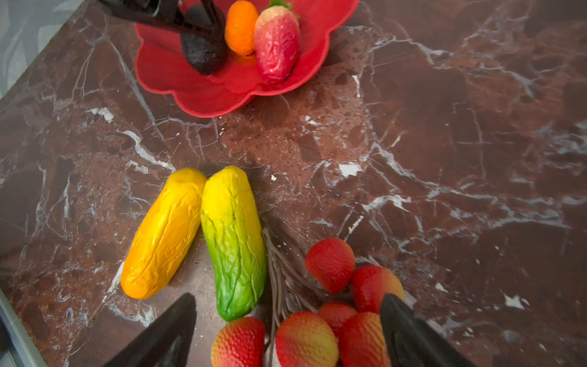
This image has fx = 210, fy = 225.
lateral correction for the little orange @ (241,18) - left
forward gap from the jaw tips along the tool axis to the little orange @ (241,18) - 21.7 cm
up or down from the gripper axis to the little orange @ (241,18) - up
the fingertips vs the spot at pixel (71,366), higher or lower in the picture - higher
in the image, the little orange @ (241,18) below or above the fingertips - above
